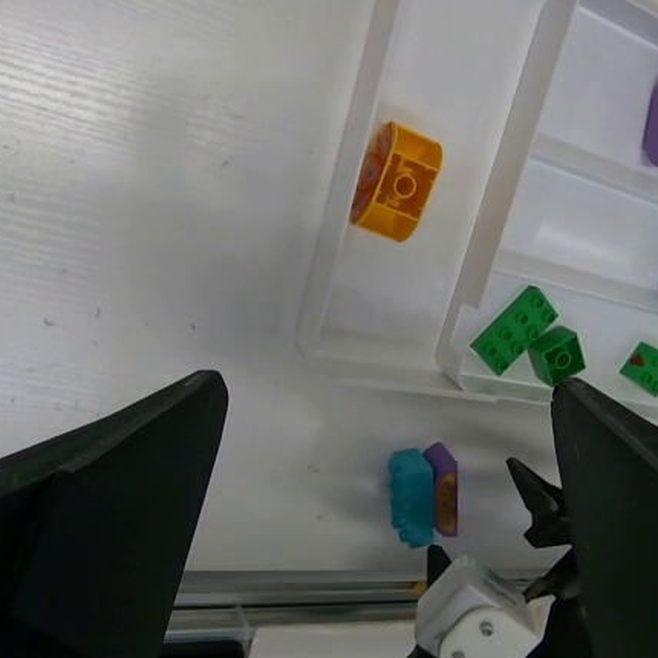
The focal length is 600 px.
Q: Which lateral direction should the end effector move to line up with the green lego located at column 522, row 322?
[A] left
[B] right
A: [B] right
Q: Are the parallel jaws to the right of the green brick located at column 556, row 351?
[A] Yes
[B] No
A: [B] No
